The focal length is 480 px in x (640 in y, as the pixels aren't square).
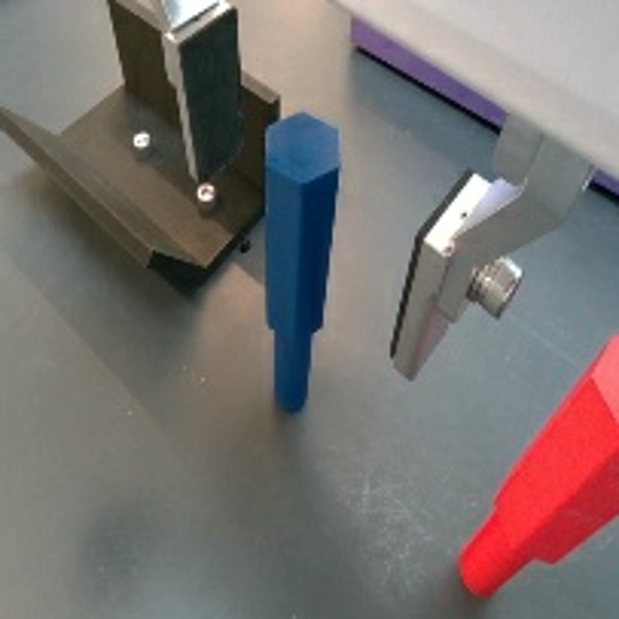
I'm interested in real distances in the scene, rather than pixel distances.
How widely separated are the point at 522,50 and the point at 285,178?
6.7 cm

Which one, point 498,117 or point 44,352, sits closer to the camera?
point 44,352

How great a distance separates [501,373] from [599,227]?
0.100 metres

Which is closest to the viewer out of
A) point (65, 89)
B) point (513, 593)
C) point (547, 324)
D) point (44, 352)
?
point (513, 593)

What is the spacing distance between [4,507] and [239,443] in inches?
3.71

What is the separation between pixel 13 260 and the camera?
23.3 cm

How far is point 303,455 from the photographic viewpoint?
195 millimetres

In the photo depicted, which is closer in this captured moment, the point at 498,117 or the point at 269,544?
the point at 269,544

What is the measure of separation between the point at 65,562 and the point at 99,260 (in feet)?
0.373

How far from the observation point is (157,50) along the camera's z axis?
25.4 centimetres

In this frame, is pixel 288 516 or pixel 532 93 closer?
pixel 532 93

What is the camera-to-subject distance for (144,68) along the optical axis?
270 mm

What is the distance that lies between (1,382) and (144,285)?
7.1 cm

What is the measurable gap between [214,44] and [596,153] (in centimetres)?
11.5

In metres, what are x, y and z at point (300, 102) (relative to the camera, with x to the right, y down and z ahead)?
(-0.006, -0.098, 0.305)

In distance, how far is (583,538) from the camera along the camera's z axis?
4.85 inches

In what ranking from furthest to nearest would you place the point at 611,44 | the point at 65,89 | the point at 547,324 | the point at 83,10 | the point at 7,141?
the point at 83,10
the point at 65,89
the point at 7,141
the point at 547,324
the point at 611,44

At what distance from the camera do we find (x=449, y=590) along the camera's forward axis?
0.174m

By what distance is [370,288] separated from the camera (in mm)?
238

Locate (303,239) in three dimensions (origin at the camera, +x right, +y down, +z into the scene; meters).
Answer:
(-0.002, -0.015, 0.135)

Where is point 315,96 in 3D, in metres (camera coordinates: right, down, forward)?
(0.003, -0.102, 0.308)

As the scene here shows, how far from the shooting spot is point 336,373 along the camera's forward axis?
0.215m

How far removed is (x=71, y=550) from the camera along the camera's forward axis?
6.71 inches
